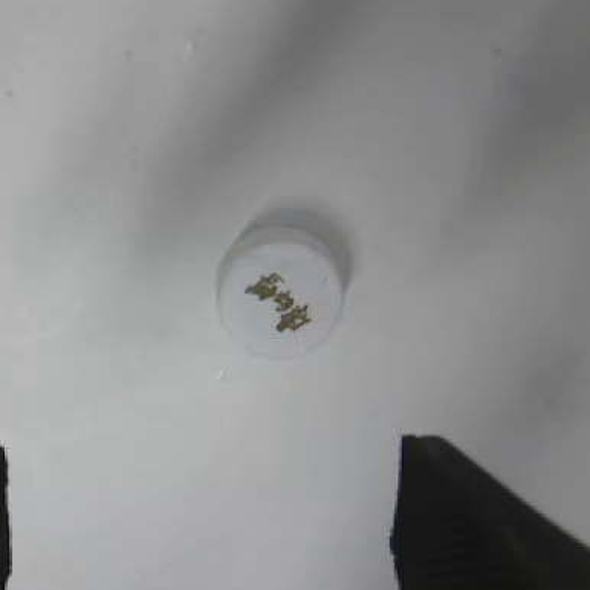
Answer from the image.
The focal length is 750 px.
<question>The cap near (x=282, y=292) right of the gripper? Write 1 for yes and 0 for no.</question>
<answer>1</answer>
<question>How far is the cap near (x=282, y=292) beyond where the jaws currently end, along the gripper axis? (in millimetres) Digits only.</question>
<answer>51</answer>
